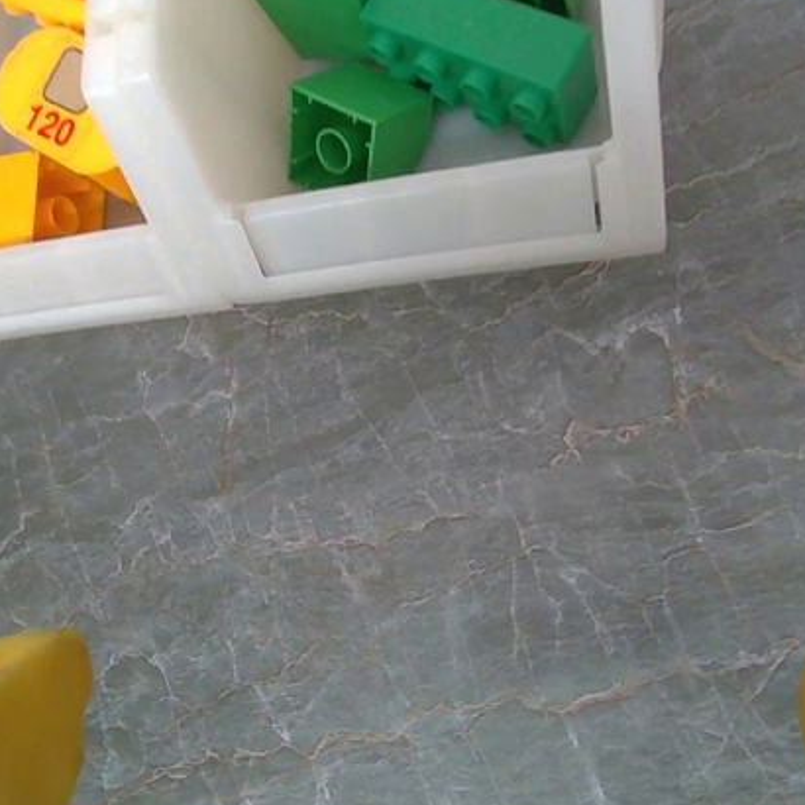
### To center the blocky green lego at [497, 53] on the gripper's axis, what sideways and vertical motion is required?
Right by 1.3 centimetres, up by 6.2 centimetres.

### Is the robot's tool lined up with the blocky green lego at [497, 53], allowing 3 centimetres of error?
No.

